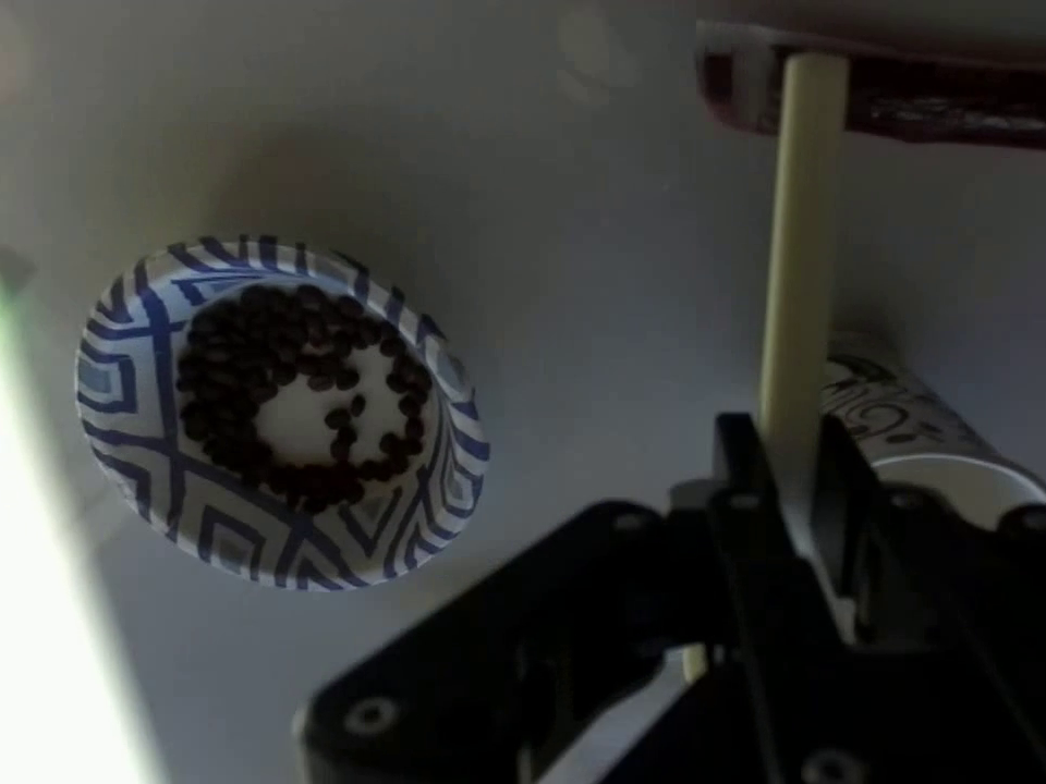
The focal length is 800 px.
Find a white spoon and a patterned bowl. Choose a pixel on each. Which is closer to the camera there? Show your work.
White spoon: pixel (803, 219), depth ≈ 15.2 cm
Patterned bowl: pixel (137, 359), depth ≈ 28.6 cm
Depths: 15.2 < 28.6
Answer: white spoon
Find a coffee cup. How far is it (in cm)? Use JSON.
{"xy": [894, 408], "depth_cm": 22.0}
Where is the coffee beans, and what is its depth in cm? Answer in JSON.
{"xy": [246, 371], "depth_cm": 31.0}
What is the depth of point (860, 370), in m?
0.25
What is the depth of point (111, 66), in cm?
27.4
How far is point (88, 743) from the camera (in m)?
0.43
